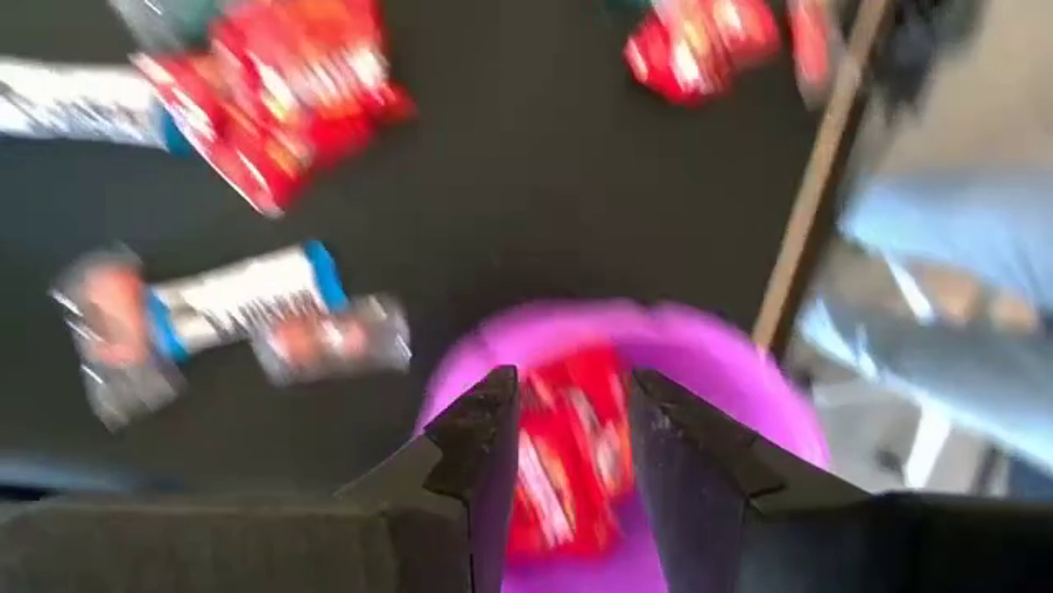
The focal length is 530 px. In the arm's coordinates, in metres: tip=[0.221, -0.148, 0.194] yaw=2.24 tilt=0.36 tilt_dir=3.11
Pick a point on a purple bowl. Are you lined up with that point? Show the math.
Purple bowl: at (675, 340)
Going straight down, the gripper lands at: (466, 308)
Offset right in the picture: about 0.063 m
Offset up in the picture: about -0.003 m
Picture right, in the arm's axes = (cos(yaw), sin(yaw)) = (cos(2.24), sin(2.24)) = (-0.620, 0.784)
Picture up, in the arm's axes = (-sin(yaw), cos(yaw)) = (-0.784, -0.620)
Move = offset right * picture right + offset up * picture up = 0.063 * (-0.620, 0.784) + (-0.003) * (-0.784, -0.620) = (-0.037, 0.051) m
Target = tip + move = (0.221, -0.148) + (-0.037, 0.051) = (0.184, -0.097) m
Distance to move = sqrt((-0.037)^2 + 0.051^2) = 0.063 m
Lined up (within 0.02 m)? 0.063 >= 0.02, so no
